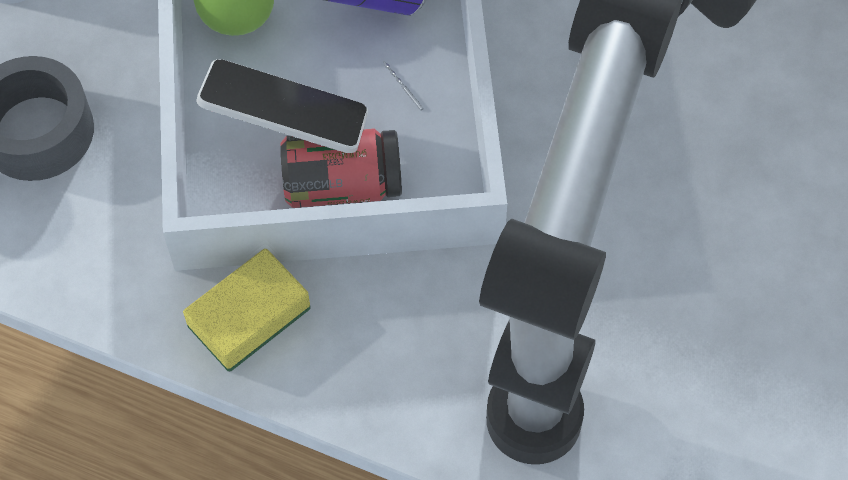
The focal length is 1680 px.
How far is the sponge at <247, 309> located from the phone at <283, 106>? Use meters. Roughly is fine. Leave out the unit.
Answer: 0.2
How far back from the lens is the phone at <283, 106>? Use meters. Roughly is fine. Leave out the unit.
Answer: 1.5
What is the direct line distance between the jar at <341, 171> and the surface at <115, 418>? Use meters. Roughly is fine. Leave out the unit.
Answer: 1.1
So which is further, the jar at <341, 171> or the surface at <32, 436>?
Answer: surface at <32, 436>
